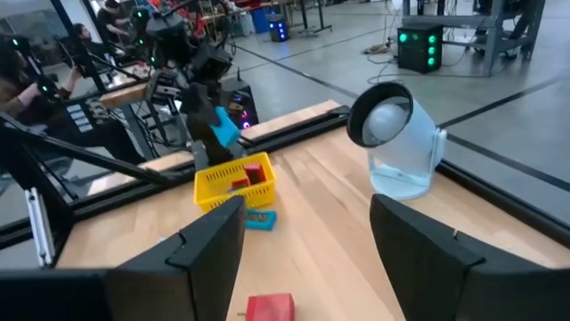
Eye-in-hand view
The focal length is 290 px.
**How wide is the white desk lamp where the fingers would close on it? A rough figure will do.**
105 mm

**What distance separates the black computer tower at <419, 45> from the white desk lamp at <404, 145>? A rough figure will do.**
3376 mm

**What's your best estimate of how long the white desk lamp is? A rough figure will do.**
202 mm

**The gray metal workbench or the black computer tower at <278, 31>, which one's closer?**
the gray metal workbench

